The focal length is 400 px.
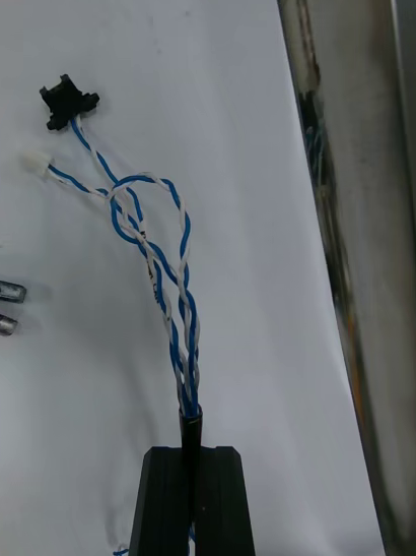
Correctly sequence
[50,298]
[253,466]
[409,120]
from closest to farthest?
[409,120] → [50,298] → [253,466]

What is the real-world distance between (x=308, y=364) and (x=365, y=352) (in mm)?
19

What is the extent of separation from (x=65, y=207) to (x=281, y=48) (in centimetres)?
7.7

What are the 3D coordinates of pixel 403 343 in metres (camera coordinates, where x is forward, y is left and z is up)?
(0.119, -0.057, -0.019)

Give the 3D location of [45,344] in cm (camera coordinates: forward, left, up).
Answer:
(12.4, 5.1, -2.1)

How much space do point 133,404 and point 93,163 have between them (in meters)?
0.08

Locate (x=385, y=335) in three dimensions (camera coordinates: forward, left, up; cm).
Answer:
(12.5, -5.4, -1.8)

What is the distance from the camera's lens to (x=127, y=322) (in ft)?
0.41

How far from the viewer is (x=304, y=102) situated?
0.381ft

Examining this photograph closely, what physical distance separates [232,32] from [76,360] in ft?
0.35

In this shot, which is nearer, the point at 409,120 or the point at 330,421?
the point at 409,120

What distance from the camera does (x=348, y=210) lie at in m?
0.12

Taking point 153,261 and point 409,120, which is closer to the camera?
point 409,120

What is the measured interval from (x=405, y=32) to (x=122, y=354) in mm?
115

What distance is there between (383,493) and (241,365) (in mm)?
77

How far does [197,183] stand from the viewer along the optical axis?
118 mm

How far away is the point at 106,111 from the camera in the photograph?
4.27 inches

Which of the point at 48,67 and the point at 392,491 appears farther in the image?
the point at 392,491

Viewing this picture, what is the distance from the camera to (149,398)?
13.5cm

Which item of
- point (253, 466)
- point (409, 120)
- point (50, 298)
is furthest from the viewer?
point (253, 466)

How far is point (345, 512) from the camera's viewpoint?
0.16m

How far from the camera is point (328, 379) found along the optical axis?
144 millimetres

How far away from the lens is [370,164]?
107 millimetres
